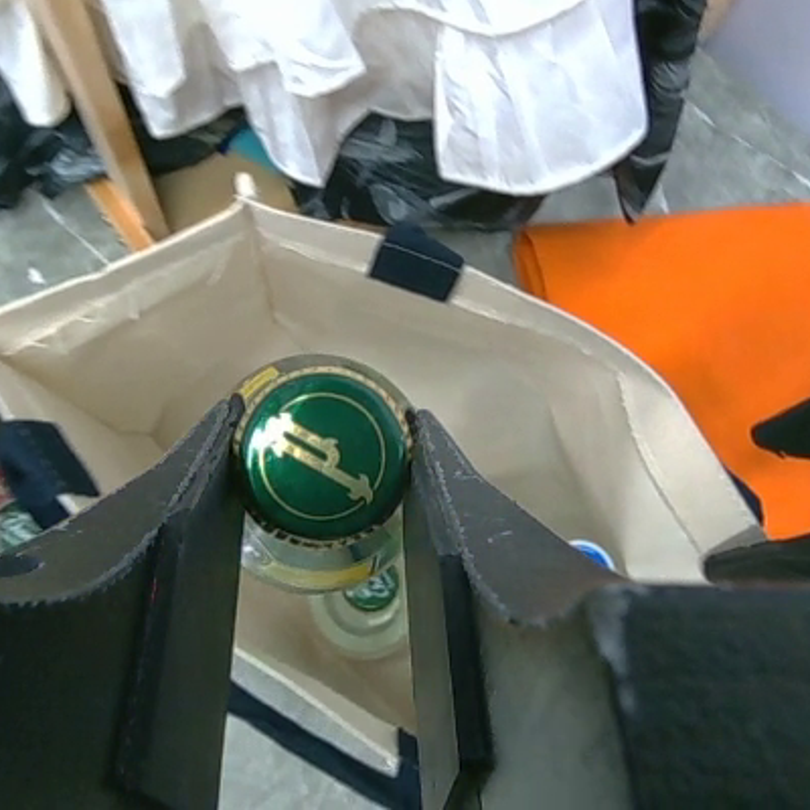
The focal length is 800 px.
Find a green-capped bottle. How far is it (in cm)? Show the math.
Position in the image: (322, 440)
Edge pixels: (244, 473), (408, 473)
Size in the image = 408 - 244 = 164 px
Real size ≈ 2.4 cm
Depth = focal length · real size / size in the image = 800 · 2.4 / 164 = 11.7 cm
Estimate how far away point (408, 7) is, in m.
0.378
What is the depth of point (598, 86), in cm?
37.2
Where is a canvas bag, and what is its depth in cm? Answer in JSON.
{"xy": [116, 355], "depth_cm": 41.3}
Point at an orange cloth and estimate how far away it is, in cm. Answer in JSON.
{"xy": [752, 304], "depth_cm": 58.8}
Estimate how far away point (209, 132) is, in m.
0.597
